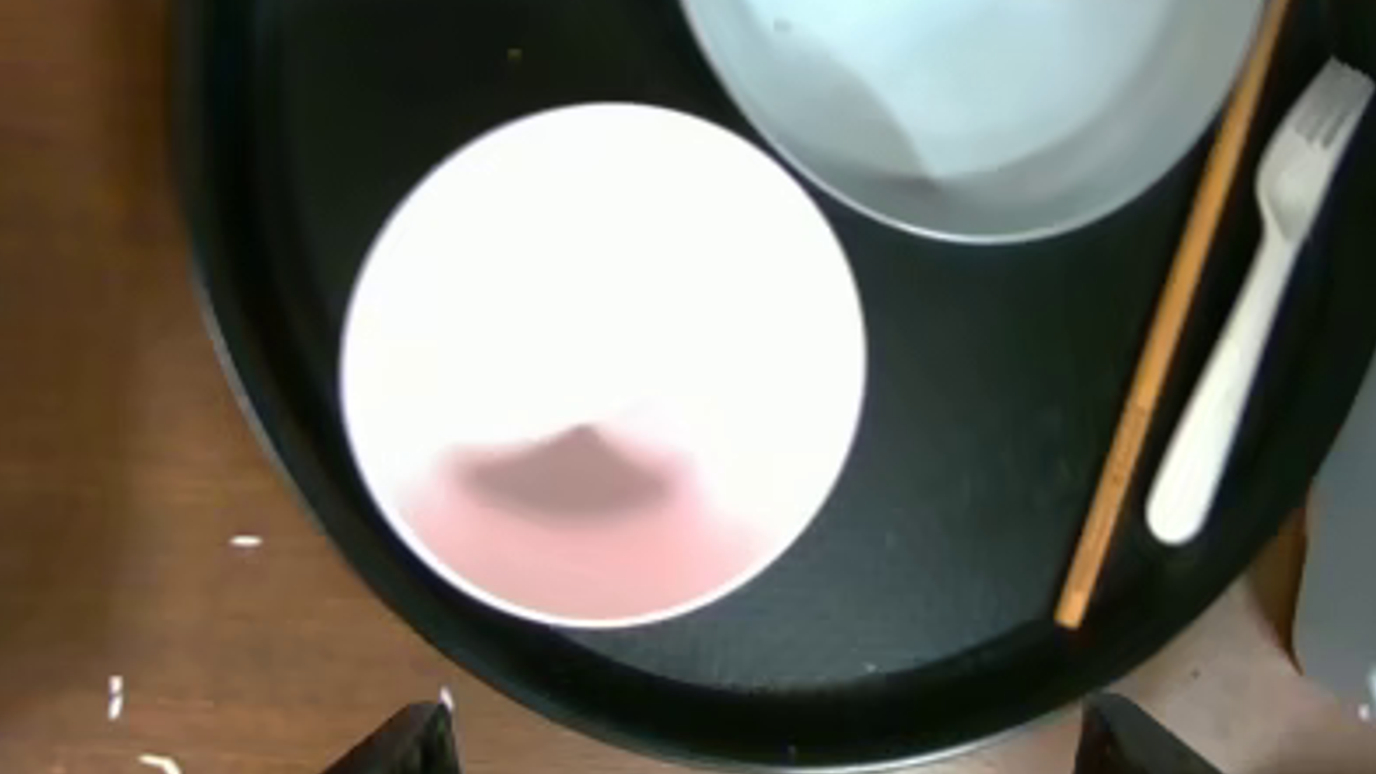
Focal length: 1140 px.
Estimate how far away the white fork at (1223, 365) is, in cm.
37.0
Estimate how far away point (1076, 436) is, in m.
0.36
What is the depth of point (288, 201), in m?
0.27
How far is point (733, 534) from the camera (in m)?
0.29
